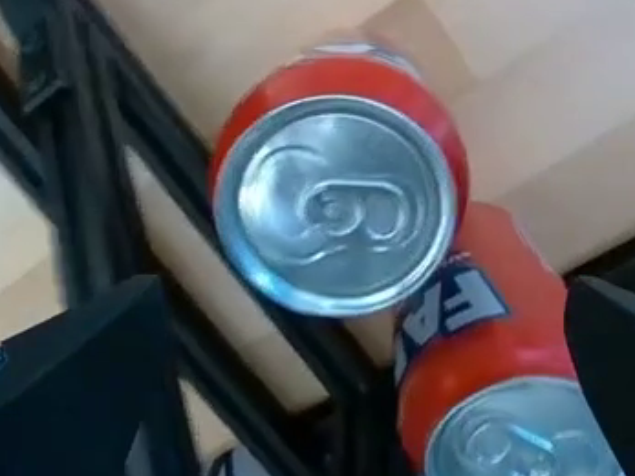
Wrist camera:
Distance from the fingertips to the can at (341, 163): 3.6 cm.
